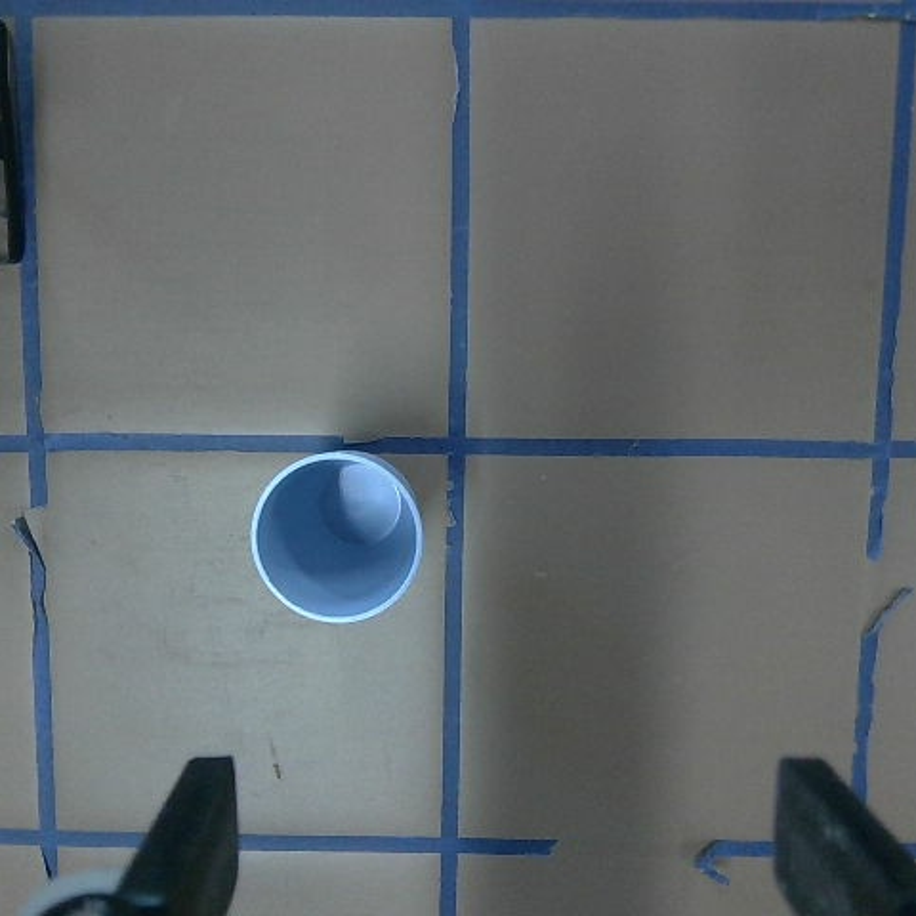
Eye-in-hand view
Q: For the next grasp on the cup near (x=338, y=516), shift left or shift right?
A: left
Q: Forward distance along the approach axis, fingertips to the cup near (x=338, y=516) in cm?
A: 35 centimetres
